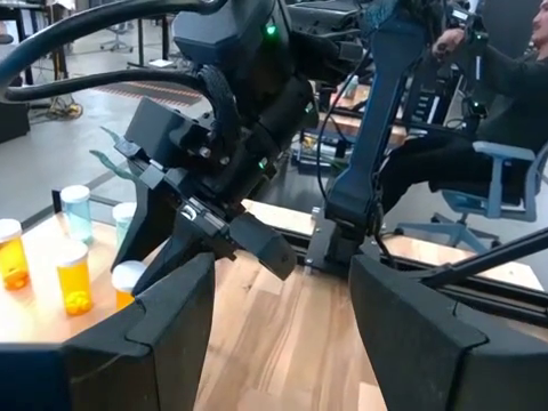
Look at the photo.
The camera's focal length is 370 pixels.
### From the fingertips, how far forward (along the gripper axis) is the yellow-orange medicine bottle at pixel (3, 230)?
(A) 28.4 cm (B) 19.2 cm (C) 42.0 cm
B

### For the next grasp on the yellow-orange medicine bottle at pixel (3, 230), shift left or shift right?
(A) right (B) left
B

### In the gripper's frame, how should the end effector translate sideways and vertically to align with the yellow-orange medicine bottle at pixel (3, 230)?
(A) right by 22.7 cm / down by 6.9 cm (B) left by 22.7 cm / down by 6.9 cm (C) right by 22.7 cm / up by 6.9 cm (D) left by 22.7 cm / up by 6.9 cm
B

